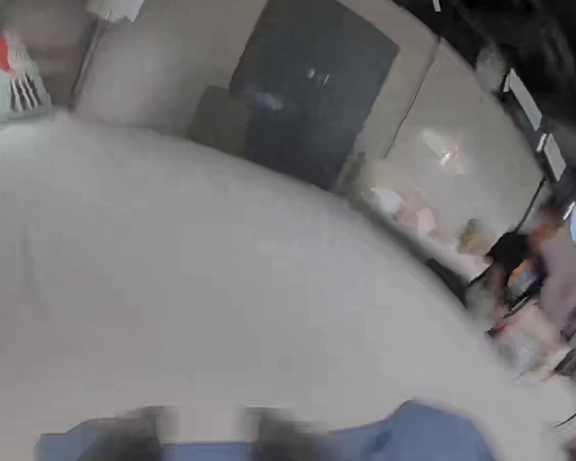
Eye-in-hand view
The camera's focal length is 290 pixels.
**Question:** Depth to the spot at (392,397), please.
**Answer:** roughly 0.300 meters

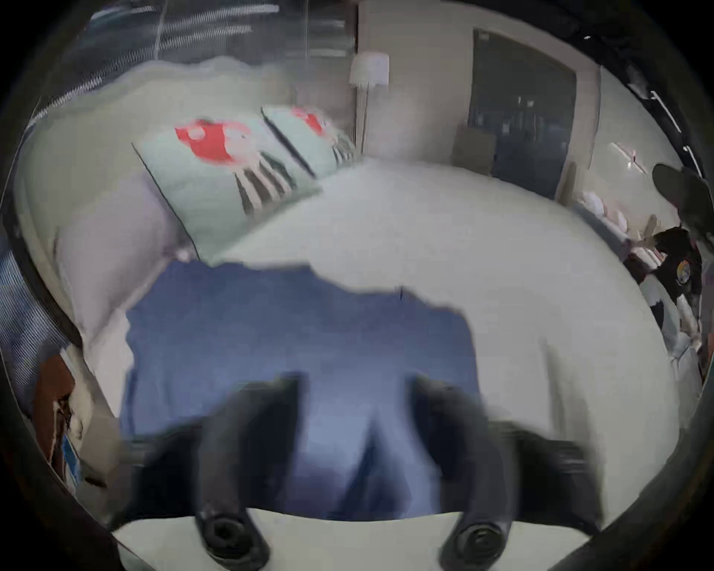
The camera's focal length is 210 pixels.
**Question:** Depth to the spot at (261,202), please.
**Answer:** roughly 0.410 meters

